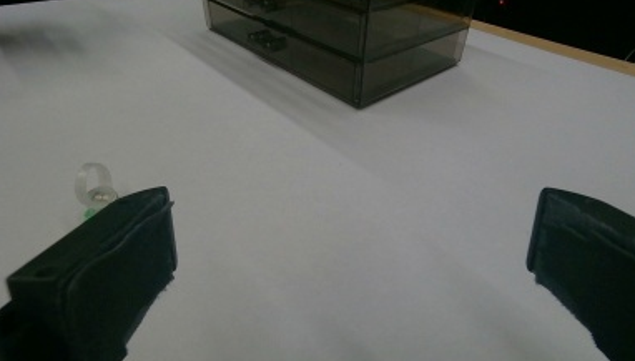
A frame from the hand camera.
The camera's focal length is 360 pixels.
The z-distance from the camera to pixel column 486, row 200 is 195 millimeters.
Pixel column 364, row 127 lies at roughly 250 millimeters from the camera.
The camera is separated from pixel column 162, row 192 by 79 millimeters.
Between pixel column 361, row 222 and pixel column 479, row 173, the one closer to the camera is pixel column 361, row 222.
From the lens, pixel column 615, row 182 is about 209 millimeters away.
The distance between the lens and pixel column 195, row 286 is 152 millimeters.
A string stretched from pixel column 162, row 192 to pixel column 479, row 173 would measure 187 millimeters.
